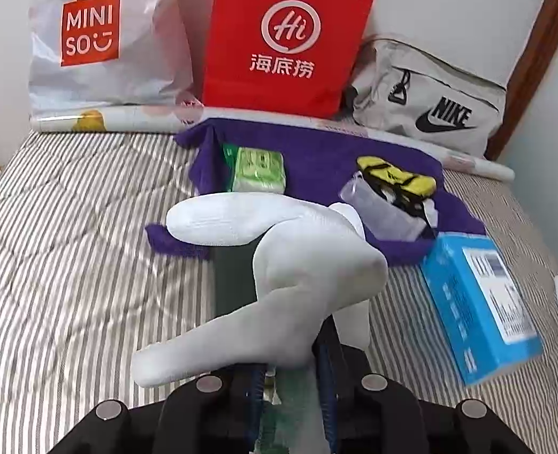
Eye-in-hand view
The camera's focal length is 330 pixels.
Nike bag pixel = column 433, row 106
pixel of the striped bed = column 43, row 293
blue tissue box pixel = column 481, row 303
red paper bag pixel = column 288, row 31
